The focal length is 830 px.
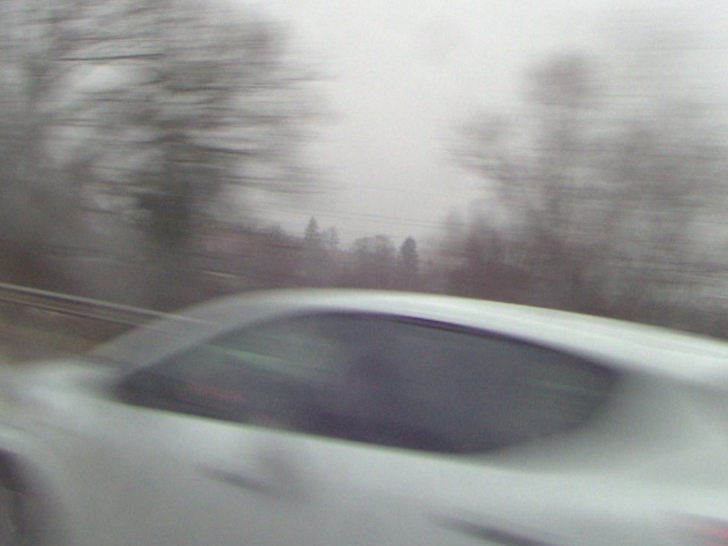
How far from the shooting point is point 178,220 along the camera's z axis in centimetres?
1911

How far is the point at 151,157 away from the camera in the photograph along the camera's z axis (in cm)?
1908

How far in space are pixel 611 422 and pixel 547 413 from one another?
174 millimetres

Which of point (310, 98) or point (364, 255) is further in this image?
point (364, 255)

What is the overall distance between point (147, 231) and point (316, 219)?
13.3ft

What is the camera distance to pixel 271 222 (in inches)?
894

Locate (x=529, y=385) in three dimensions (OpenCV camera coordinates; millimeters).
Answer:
(491, 322, 2443)

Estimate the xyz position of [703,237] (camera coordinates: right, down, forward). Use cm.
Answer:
(1081, -107, 2633)

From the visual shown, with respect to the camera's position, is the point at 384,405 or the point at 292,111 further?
the point at 292,111

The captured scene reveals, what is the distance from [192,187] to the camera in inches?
766

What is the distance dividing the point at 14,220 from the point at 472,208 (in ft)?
69.0

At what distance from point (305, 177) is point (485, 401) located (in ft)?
58.5

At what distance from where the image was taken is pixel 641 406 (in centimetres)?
233

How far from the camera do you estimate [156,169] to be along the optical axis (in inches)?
754

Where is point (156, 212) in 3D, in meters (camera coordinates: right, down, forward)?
(-4.82, -1.35, 19.32)

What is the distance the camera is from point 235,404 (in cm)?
330

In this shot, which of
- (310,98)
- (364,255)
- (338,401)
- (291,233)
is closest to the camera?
(338,401)

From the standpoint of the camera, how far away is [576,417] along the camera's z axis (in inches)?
92.3

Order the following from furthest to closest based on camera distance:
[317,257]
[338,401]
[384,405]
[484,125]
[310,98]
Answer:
[484,125] > [310,98] > [317,257] > [338,401] > [384,405]

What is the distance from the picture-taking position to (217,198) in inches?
791

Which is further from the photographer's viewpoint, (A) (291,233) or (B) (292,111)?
(A) (291,233)

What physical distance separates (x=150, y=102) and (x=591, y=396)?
14.7 metres

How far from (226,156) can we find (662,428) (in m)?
19.7
